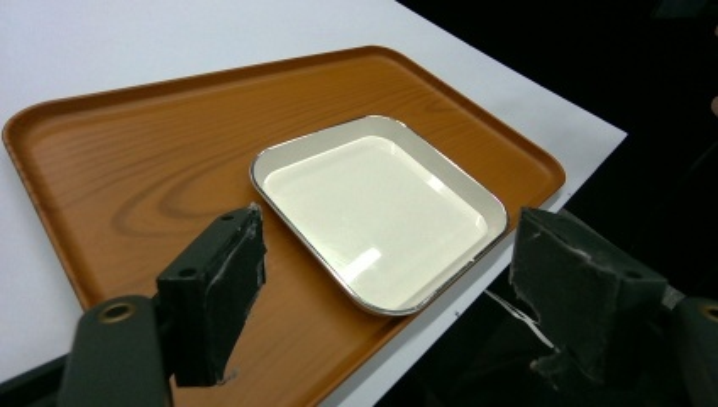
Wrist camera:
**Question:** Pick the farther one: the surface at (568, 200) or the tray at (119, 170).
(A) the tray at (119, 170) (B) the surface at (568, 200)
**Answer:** (B) the surface at (568, 200)

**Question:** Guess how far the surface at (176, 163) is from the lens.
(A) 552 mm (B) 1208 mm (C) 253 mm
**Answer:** (C) 253 mm

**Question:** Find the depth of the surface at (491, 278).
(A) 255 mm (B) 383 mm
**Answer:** (A) 255 mm

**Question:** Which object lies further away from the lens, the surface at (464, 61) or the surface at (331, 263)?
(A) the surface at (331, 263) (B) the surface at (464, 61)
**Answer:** (B) the surface at (464, 61)

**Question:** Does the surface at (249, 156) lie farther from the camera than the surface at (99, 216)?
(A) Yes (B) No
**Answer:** (A) Yes

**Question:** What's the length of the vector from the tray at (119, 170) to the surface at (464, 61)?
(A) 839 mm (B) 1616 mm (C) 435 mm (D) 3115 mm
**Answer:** (C) 435 mm

